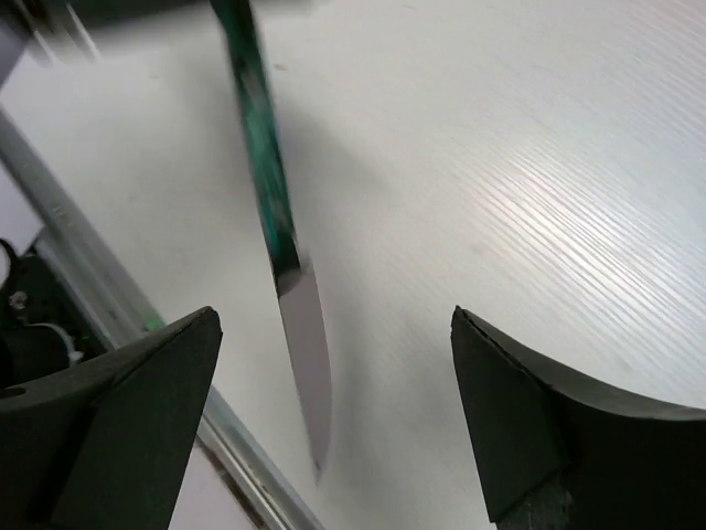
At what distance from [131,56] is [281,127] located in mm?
172

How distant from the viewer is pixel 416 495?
270 millimetres

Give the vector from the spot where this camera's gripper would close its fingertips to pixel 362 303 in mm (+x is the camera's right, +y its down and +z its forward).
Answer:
(12, 4, 140)

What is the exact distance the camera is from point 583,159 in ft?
0.826

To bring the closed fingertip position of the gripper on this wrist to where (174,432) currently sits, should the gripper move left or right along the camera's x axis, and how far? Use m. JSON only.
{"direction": "left", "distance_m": 0.041}

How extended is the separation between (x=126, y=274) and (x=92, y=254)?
4.5 cm

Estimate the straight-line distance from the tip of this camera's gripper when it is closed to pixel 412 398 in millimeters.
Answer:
147

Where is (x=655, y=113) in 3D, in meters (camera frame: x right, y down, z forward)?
(0.171, -0.089, 0.241)

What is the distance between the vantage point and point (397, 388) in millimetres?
278

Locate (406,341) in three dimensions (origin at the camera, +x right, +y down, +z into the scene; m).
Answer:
(0.034, 0.045, 0.278)

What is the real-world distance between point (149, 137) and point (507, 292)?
12.19 inches

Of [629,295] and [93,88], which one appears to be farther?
[93,88]

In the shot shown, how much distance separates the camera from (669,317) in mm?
233

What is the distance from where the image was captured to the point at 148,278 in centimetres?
35.1

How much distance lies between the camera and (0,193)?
16.08 inches

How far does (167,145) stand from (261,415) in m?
0.229

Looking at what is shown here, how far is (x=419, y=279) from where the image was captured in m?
0.278

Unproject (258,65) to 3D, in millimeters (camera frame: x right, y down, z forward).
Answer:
(-35, -76, 158)

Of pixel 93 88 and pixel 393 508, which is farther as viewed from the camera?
pixel 93 88

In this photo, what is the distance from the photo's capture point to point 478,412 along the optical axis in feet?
0.394

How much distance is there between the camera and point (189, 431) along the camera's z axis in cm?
12.3

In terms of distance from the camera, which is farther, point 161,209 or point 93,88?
point 93,88

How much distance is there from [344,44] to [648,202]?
0.221 metres

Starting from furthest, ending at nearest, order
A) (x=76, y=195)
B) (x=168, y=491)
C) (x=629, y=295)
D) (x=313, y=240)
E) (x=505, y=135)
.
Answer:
(x=76, y=195) > (x=313, y=240) > (x=505, y=135) > (x=629, y=295) > (x=168, y=491)

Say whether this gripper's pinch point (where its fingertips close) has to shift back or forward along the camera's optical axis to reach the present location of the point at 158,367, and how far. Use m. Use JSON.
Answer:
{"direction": "back", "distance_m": 0.046}

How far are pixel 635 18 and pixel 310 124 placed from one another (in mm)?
209

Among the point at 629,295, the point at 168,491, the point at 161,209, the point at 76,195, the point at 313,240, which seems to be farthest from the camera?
the point at 76,195
